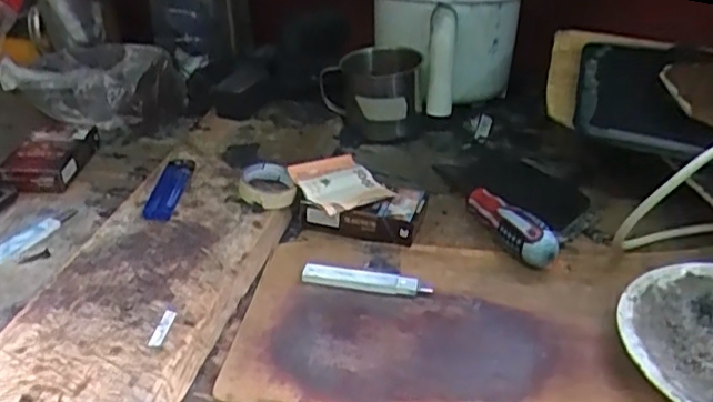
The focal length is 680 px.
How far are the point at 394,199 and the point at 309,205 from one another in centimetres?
6.9

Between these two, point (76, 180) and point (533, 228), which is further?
point (76, 180)

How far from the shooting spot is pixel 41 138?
2.154ft

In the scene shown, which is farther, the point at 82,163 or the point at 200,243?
the point at 82,163

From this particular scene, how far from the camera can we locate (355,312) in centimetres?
46.9

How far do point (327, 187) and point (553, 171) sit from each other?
9.57 inches

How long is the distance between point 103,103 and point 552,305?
44.9 cm

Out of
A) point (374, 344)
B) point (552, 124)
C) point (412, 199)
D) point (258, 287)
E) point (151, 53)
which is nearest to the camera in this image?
point (374, 344)

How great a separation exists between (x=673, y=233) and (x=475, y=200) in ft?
0.536

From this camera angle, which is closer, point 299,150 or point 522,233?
point 522,233

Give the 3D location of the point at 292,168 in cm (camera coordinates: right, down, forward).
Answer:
(-5.2, -2.7, 56.2)

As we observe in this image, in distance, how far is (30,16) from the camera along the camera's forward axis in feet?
2.493

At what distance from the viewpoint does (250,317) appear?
46.3cm

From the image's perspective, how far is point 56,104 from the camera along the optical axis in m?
0.673

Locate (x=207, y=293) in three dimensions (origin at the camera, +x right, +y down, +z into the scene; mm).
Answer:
(-101, 63, 461)

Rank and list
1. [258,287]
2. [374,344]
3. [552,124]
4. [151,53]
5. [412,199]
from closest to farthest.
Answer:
[374,344] → [258,287] → [412,199] → [552,124] → [151,53]

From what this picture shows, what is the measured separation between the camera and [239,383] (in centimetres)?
41.3

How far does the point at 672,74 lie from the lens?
2.008ft

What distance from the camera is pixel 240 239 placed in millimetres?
516

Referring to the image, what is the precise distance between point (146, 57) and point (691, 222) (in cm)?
52.0

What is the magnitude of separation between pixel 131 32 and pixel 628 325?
2.212 ft

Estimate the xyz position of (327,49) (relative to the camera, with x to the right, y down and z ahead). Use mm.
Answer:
(-30, -157, 708)

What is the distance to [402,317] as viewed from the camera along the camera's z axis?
1.534 ft
